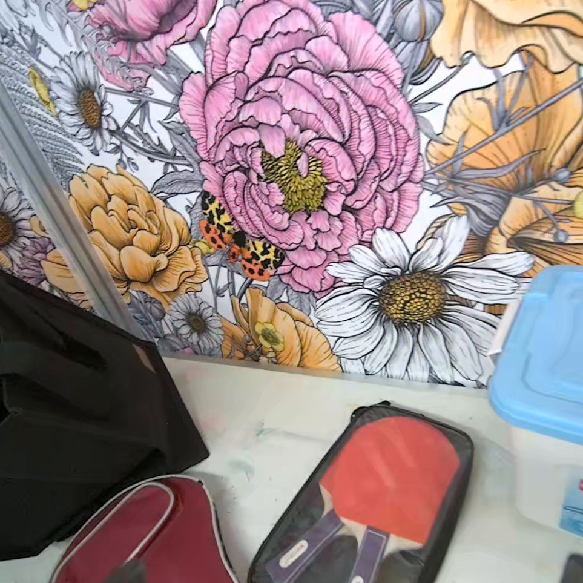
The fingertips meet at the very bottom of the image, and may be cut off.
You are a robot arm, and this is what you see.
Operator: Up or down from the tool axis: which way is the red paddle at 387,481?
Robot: down
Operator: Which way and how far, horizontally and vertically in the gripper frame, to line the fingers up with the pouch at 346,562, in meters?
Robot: 0.006 to the left / 0.292 down
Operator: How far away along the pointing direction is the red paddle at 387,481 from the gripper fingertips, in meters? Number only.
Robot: 0.306
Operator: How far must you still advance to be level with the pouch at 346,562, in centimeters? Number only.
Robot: 22.1
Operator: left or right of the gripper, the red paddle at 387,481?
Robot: right
